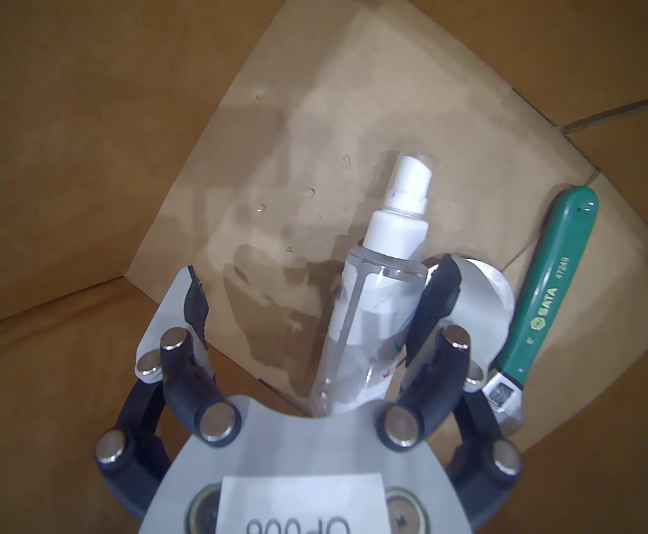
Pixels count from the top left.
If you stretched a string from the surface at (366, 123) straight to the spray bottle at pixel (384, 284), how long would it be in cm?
It comes to 8.2 cm.
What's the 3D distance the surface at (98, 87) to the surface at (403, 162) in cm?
They're about 11.2 cm apart.
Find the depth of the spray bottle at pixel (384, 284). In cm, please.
It's roughly 10.1 cm from the lens.
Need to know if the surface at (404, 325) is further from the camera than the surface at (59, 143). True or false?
true
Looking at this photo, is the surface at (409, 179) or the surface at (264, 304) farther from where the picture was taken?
My answer is the surface at (264, 304).
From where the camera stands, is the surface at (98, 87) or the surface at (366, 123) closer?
The surface at (98, 87).
